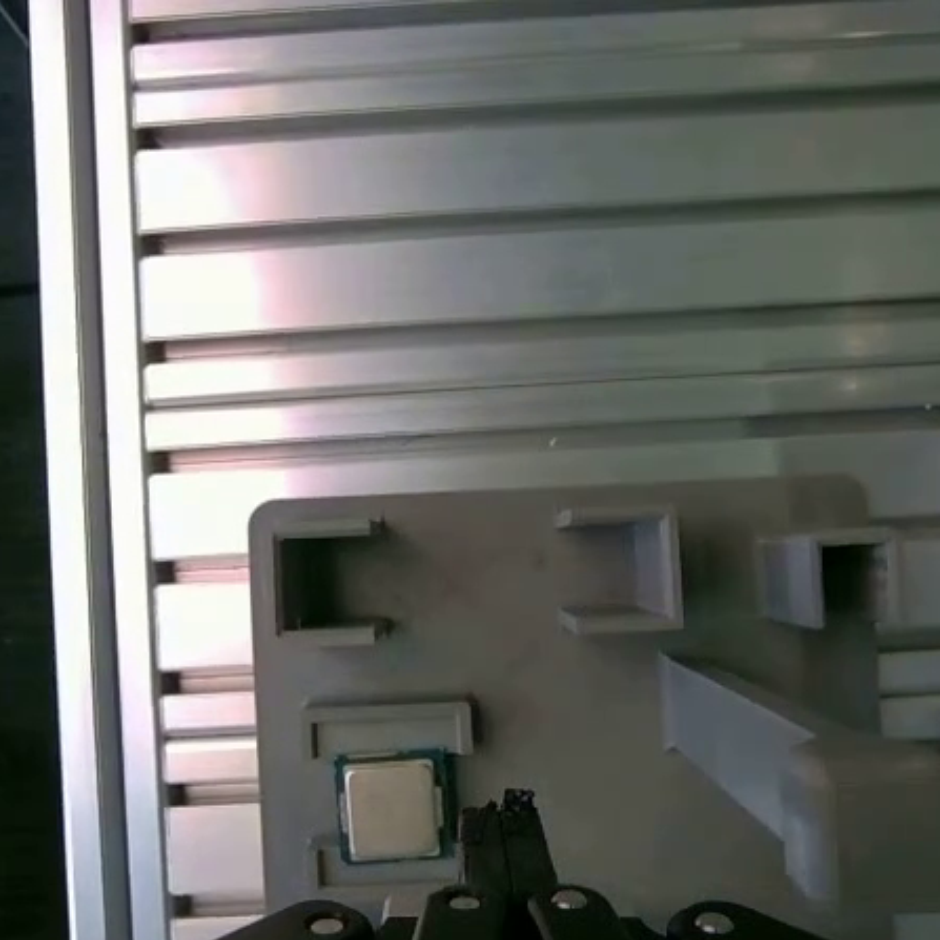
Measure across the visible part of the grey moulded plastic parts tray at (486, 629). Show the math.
Actual span ≈ 21.6 cm
Edge pixels: (261, 740), (875, 714)
Span in the image = √((875 - 261)² + (740 - 714)²) = 615 px
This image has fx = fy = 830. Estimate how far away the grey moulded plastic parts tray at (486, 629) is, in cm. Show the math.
Distance = focal length × actual span / span in the image = 830 × 21.6 / 615 = 29.2 cm
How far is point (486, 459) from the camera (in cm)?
30.0
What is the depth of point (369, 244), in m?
0.30
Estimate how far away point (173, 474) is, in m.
0.30
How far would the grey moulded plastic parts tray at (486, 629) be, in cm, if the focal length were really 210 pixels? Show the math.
Distance = focal length × actual span / span in the image = 210 × 21.6 / 615 = 7.4 cm
